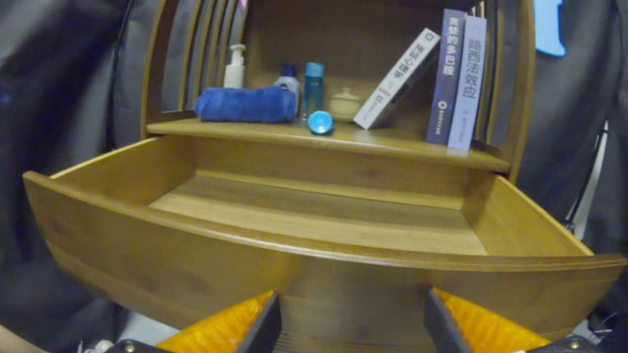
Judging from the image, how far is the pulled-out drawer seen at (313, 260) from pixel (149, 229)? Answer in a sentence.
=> The 3D distance between the pulled-out drawer seen at (313, 260) and pixel (149, 229) comes to 4 inches.
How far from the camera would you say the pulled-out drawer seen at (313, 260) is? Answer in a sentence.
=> The distance between the camera and the pulled-out drawer seen at (313, 260) comes out to 5 inches.
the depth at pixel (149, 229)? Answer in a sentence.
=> The distance from the camera to pixel (149, 229) is 6 inches.
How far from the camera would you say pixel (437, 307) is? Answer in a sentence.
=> Judging by eye, pixel (437, 307) is 4 inches from the camera.
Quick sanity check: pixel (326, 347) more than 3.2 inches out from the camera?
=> yes
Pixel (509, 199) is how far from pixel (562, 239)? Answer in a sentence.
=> Pixel (562, 239) and pixel (509, 199) are 5 inches apart.
